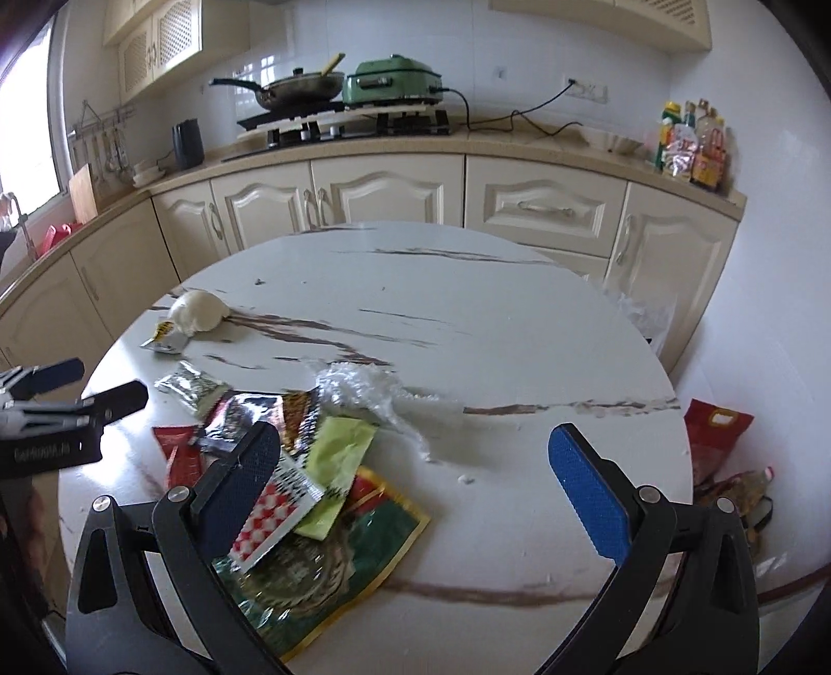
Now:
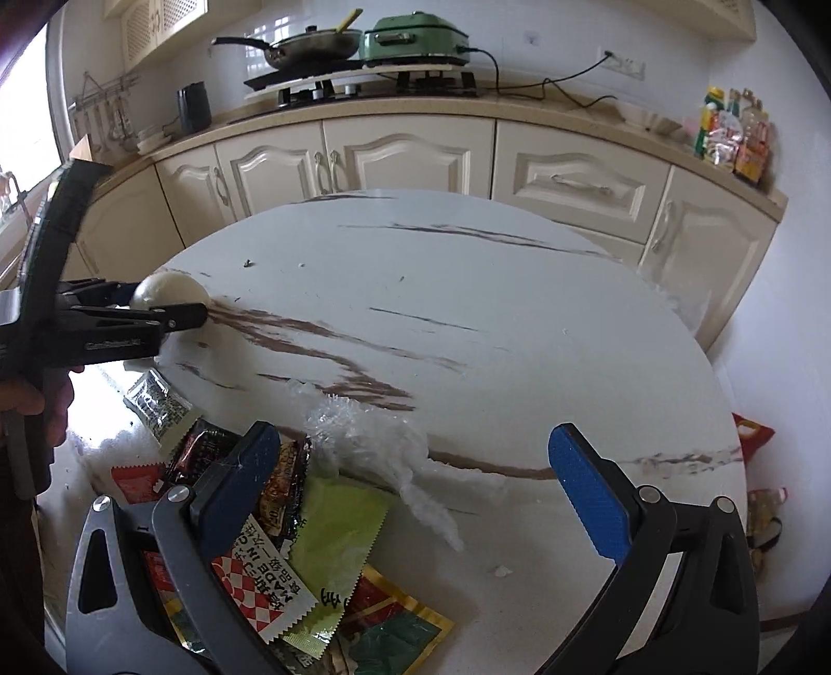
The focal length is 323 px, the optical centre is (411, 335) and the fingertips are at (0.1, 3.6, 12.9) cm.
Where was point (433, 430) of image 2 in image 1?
[410, 385]
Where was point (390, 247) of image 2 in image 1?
[373, 267]
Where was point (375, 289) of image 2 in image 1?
[362, 296]
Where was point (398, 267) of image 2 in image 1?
[380, 281]
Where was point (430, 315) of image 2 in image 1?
[406, 313]
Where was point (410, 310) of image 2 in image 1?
[390, 309]
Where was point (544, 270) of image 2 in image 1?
[497, 278]
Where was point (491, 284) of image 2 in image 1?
[453, 290]
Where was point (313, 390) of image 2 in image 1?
[319, 364]
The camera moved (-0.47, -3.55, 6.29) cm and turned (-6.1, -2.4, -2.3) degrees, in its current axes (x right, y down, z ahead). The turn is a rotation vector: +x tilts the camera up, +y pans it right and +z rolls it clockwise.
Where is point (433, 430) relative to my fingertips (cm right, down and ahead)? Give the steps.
Match in image 1: (410, 385)
Lens distortion: small
With the camera's turn undone = (410, 385) rotated by (6.1, 2.4, 2.3) degrees = (422, 350)
Disparity in y = 350 - 430 = -80 px
Pixels from centre = 350 - 335 = 15 px
Depth = (focal length * move down - pixels from centre * move ahead) / disparity = (323 * (-3.55) - 15 * 6.29) / (-80) = (-1146.65 - 94.35) / (-80) = -1241 / (-80) = 15.5 cm
Right of the camera = (x - centre x) * depth / focal length = (433 - 411) * 15.5 / 323 = 1.1 cm
Down from the camera = (y - centre y) * depth / focal length = (430 - 335) * 15.5 / 323 = 4.6 cm
From the fingertips = (right, down, depth) - fingertips = (1.1, 4.6, 15.5) - (0.1, 3.6, 12.9) = (1.0, 1.0, 2.6) cm
Between the fingers? no
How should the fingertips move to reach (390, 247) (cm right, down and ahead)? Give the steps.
Match in image 1: (373, 267)
Lens distortion: small
With the camera's turn undone = (373, 267) rotated by (6.1, 2.4, 2.3) degrees = (389, 229)
Disparity in y = 229 - 247 = -18 px
Pixels from centre = 229 - 335 = -106 px
Depth = (focal length * move down - pixels from centre * move ahead) / disparity = (323 * (-3.55) - (-106) * 6.29) / (-18) = (-1146.65 - (-666.74)) / (-18) = -479.91 / (-18) = 26.7 cm
Right of the camera: about -1.8 cm
Down from the camera: about -7.5 cm
From the fingertips = (right, down, depth) - fingertips = (-1.8, -7.5, 26.7) - (0.1, 3.6, 12.9) = (-1.9, -11.1, 13.8) cm
Between the fingers? no
